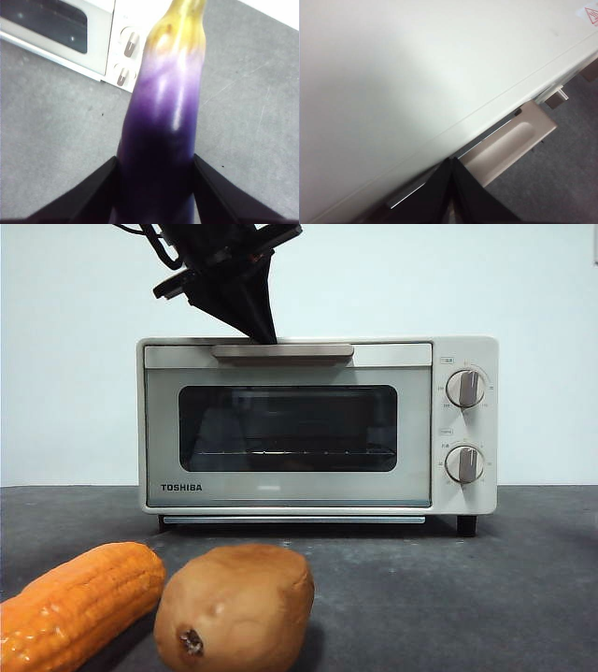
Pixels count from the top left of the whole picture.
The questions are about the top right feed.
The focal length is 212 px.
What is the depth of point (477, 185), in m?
0.087
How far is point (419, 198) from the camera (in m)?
0.080
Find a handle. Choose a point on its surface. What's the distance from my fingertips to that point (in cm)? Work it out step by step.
Where the fingertips would meet: pixel (453, 163), depth ≈ 12.3 cm
Handle: pixel (509, 145), depth ≈ 13.8 cm
Ahead = object depth - fingertip depth = 13.8 - 12.3 = 1.5 cm
Right of the fingertips ≈ 3.6 cm
Down from the fingertips ≈ -0.8 cm
Distance = √(ahead² + right² + down²) = √(1.5² + 3.6² + (-0.8)²) = 4.0 cm
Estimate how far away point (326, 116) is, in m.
0.115
